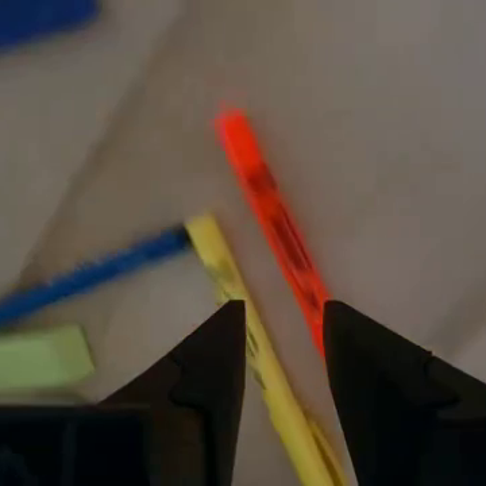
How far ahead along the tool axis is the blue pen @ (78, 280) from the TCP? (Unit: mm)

roughly 33 millimeters

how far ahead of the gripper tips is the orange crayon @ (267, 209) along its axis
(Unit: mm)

roughly 30 millimeters

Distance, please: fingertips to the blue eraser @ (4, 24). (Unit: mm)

roughly 108 millimeters

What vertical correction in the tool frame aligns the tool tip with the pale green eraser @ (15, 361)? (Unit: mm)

down: 35 millimeters

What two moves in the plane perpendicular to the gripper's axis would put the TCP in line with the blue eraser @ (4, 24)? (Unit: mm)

left: 75 millimeters / up: 71 millimeters

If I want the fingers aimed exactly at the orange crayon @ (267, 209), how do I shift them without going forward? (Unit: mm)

left: 5 millimeters / up: 21 millimeters

